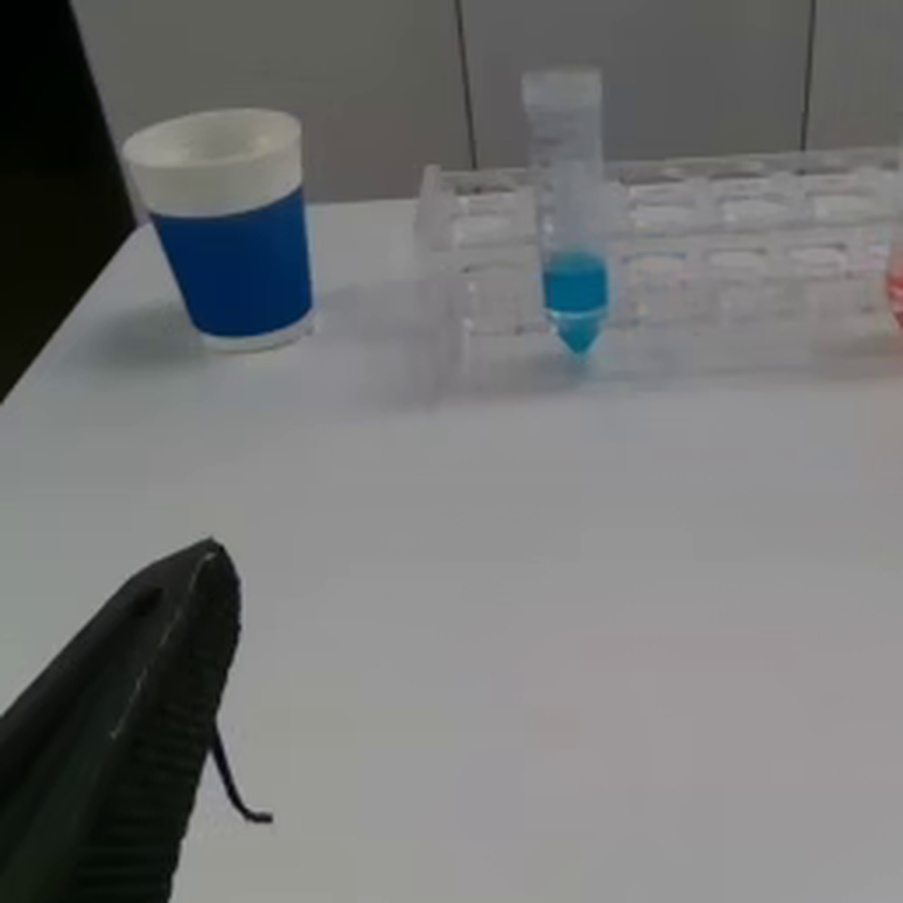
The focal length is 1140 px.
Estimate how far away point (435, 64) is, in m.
1.28
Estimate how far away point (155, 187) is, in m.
0.49
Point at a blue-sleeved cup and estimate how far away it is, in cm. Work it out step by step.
Position in the image: (211, 159)
Edge pixels: (209, 115), (226, 349)
Apparent size = √((226 − 209)² + (349 − 115)²) = 235 px
Physical size ≈ 10.6 cm
Distance = focal length × physical size / apparent size = 1140 × 10.6 / 235 = 51.4 cm
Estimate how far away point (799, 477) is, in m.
0.43
